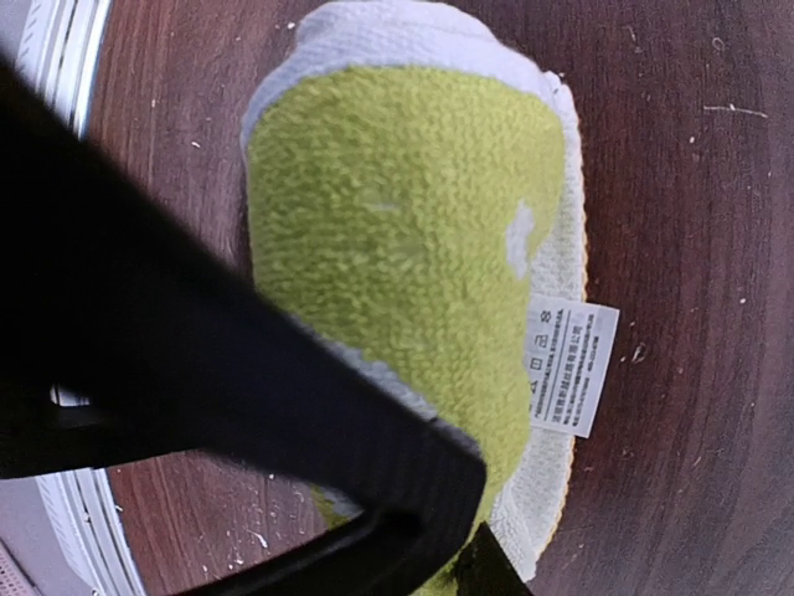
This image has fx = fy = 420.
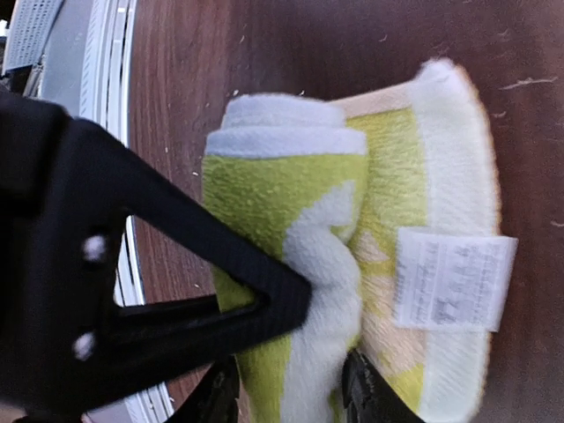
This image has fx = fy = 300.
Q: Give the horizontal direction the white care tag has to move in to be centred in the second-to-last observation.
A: left
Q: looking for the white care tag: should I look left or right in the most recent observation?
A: right
